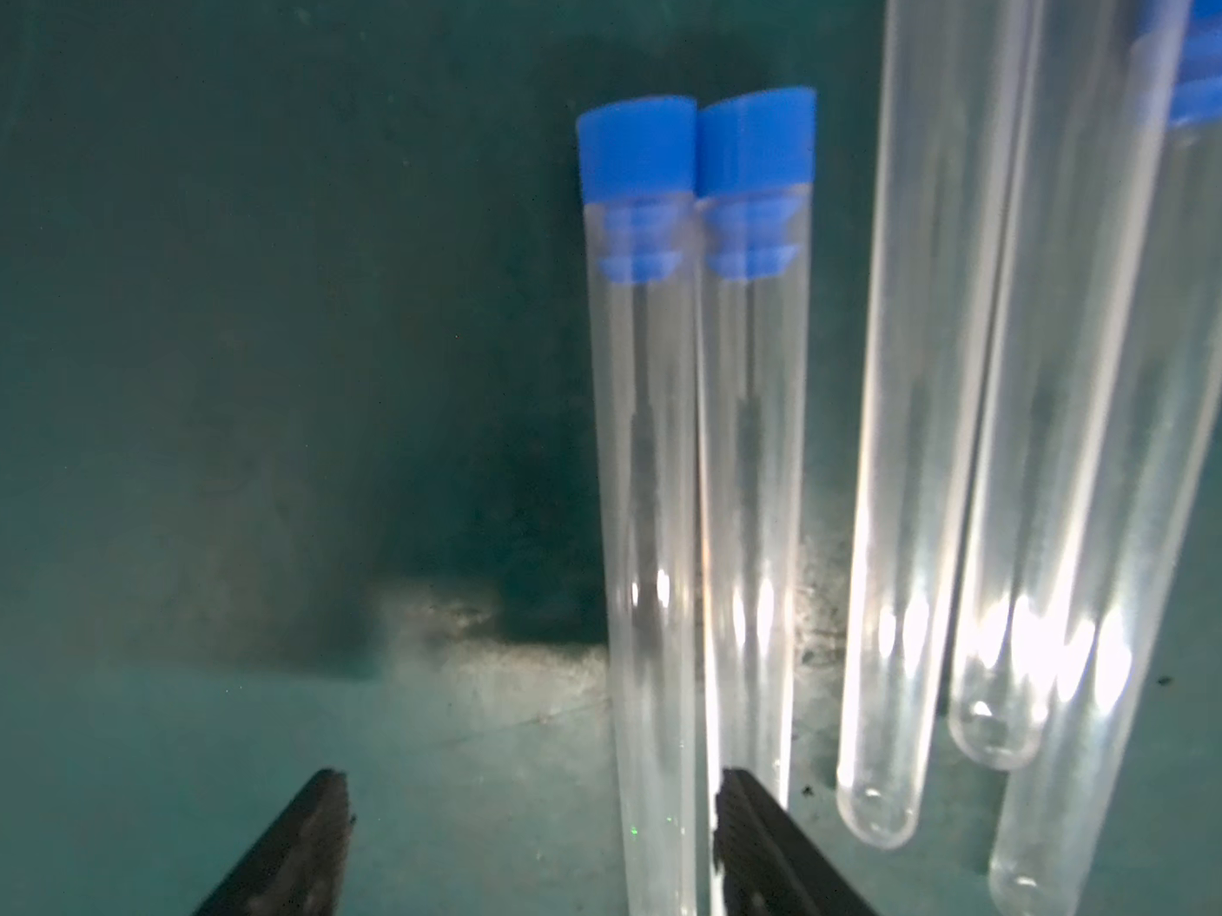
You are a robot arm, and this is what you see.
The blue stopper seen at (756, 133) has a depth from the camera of 74 millimetres.
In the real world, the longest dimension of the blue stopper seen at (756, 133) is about 15 millimetres.
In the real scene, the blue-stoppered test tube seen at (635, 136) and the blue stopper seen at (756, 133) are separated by 15 millimetres, point to point.
